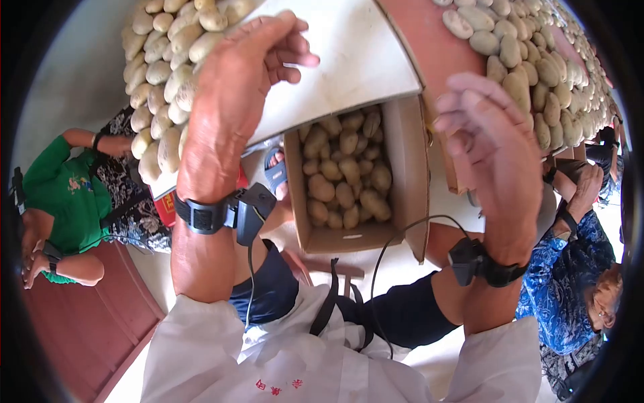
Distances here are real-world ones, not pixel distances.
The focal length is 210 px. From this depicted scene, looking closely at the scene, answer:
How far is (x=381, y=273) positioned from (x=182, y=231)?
0.763m

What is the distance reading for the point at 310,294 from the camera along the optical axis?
41.5 centimetres

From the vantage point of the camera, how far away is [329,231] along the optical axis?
24.97 inches

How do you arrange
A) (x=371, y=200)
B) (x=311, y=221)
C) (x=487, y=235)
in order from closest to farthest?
(x=487, y=235)
(x=371, y=200)
(x=311, y=221)

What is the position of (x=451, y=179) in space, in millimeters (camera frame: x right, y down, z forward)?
(225, -42, 308)

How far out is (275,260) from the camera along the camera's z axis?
36.4 centimetres

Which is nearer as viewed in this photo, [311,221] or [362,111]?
[362,111]

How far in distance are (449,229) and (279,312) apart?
393 mm

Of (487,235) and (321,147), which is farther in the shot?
(321,147)

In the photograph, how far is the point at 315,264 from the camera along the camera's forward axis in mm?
777

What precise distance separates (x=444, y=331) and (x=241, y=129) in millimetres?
500

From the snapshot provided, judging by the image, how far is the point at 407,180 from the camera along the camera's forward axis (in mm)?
438

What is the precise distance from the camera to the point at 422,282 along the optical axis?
0.390 m

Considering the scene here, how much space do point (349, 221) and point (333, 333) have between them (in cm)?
34.4

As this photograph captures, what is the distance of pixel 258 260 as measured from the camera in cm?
32.8

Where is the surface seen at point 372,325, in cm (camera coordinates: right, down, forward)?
(10.5, 25.4, 36.7)

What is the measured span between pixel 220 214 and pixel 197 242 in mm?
42

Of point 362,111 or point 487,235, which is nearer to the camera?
point 487,235

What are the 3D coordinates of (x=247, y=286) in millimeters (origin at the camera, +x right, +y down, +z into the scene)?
(-123, 134, 301)

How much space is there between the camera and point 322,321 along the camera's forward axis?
0.374m

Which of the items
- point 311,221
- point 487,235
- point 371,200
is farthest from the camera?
point 311,221

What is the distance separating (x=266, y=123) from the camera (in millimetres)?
302

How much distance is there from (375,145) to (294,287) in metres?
0.445
